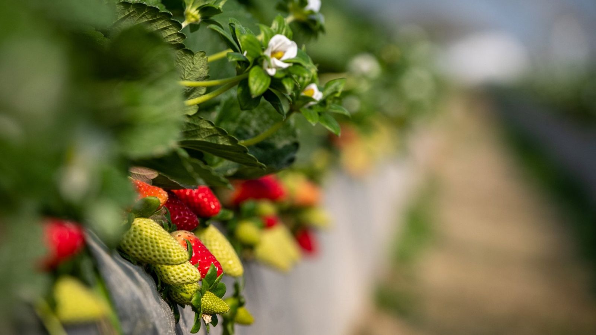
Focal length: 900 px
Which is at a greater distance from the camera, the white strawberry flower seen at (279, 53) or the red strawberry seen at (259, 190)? The red strawberry
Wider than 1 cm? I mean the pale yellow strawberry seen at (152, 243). Yes
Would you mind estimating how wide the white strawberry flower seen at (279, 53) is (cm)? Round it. 2 cm
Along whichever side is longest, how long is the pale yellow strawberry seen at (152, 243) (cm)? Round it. 4 cm
